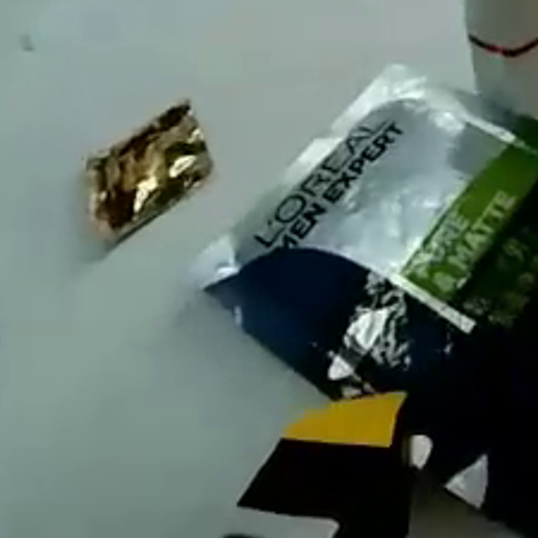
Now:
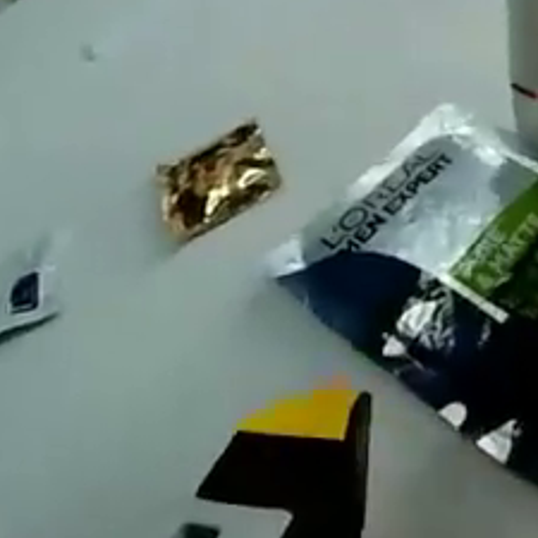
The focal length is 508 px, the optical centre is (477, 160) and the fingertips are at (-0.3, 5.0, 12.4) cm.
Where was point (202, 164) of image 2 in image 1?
[131, 153]
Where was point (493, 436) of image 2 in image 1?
[465, 476]
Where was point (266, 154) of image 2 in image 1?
[199, 137]
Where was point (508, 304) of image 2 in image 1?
[474, 309]
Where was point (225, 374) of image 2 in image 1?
[156, 402]
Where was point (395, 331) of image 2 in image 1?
[342, 348]
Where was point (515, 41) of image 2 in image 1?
out of view
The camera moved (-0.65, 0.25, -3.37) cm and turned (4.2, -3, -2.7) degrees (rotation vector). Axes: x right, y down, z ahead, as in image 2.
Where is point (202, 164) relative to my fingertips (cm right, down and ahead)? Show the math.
In image 1: (131, 153)
Lens distortion: too large to triangulate
Depth by eye ≈ 23.7 cm
Right of the camera ≈ -14.3 cm
Down from the camera ≈ 0.2 cm
Offset = (right, down, depth) - fingertips = (-14.3, 0.2, 23.7) - (-0.3, 5.0, 12.4) = (-14.0, -4.8, 11.3) cm
Would the fingertips close on that exact spot? no
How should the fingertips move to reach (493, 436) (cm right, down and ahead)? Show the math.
In image 1: (465, 476)
Lens distortion: too large to triangulate
Depth by eye ≈ 13.9 cm
Right of the camera ≈ 0.5 cm
Down from the camera ≈ 8.5 cm
Offset = (right, down, depth) - fingertips = (0.5, 8.5, 13.9) - (-0.3, 5.0, 12.4) = (0.8, 3.5, 1.5) cm
Would the fingertips close on that exact spot? no
